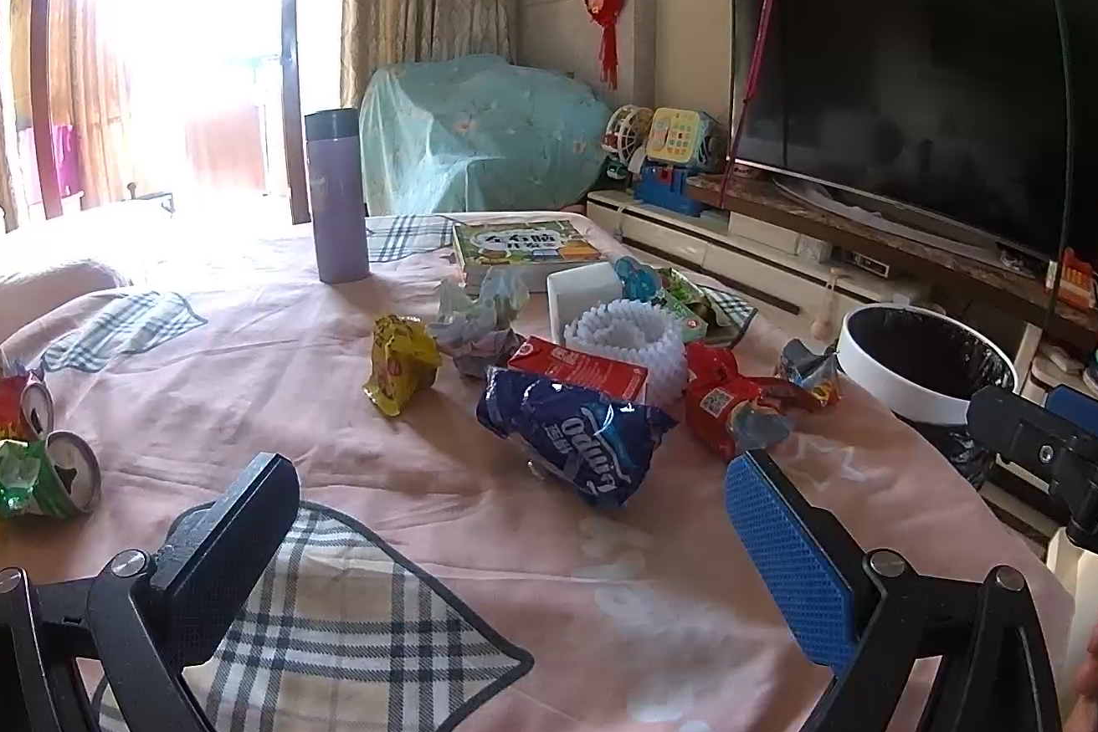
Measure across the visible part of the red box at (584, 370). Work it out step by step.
Real span: about 8.4 cm
Edges: (517, 351), (645, 387)
Span in pixels = sqrt((645 - 517)^2 + (387 - 351)^2) = 133 px
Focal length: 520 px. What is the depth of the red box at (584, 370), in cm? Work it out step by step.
Depth = focal length * real span / span in pixels = 520 * 8.4 / 133 = 32.8 cm
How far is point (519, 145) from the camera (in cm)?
180.4
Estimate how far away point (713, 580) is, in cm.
20.9
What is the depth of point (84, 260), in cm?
107.5
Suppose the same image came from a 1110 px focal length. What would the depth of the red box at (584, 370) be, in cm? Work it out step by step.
Depth = focal length * real span / span in pixels = 1110 * 8.4 / 133 = 70.1 cm
